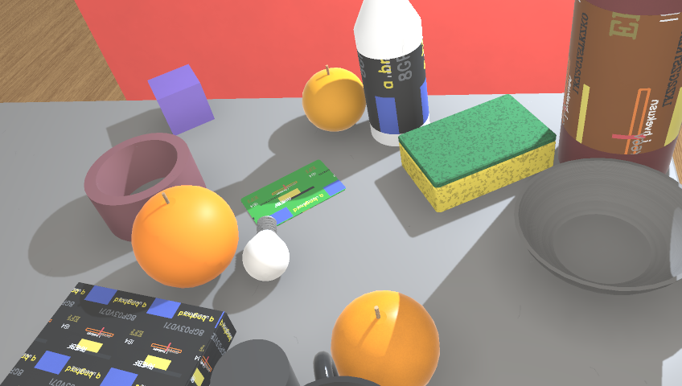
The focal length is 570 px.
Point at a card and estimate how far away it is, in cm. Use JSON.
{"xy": [293, 193], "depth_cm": 52.9}
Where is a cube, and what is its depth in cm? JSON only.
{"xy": [181, 99], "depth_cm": 60.9}
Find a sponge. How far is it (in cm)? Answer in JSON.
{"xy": [476, 151], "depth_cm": 47.5}
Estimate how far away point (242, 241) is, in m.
0.498
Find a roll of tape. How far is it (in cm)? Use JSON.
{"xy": [136, 172], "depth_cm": 56.7}
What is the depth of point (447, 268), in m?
0.439
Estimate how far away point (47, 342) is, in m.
0.422
